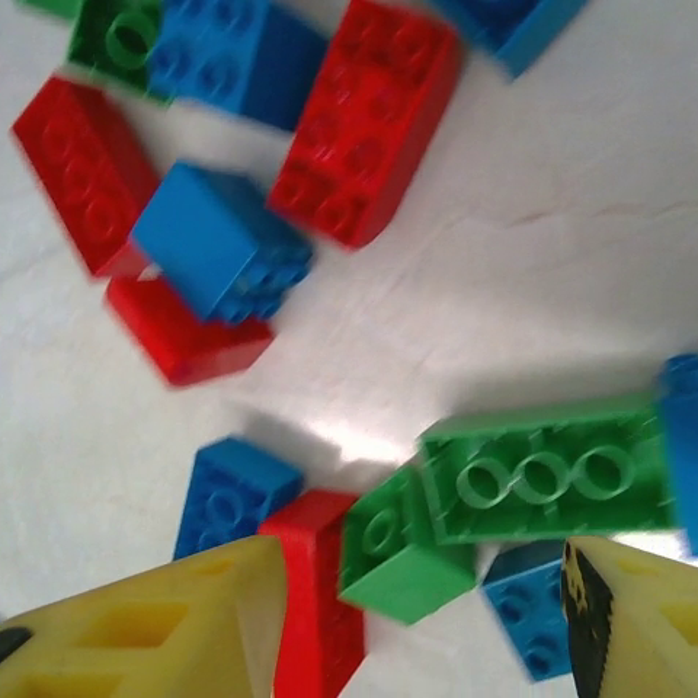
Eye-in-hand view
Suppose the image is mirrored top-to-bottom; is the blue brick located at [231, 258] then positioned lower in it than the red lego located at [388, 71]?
No
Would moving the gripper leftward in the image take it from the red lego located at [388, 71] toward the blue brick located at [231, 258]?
Yes
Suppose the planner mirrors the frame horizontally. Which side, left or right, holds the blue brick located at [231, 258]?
Right
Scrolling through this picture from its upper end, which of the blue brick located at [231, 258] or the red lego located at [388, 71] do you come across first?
The red lego
